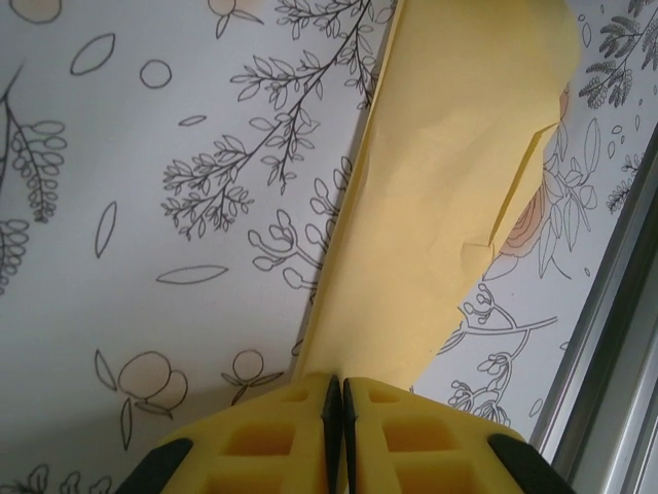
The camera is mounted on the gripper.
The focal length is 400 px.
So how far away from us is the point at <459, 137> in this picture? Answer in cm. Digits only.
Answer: 10.5
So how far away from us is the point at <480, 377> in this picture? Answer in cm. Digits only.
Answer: 11.5
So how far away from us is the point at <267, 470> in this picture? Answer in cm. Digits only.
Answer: 5.8
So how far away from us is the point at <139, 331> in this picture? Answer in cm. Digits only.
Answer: 7.9
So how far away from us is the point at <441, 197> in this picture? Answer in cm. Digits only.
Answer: 10.3
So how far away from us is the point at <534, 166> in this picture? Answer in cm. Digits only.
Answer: 12.1
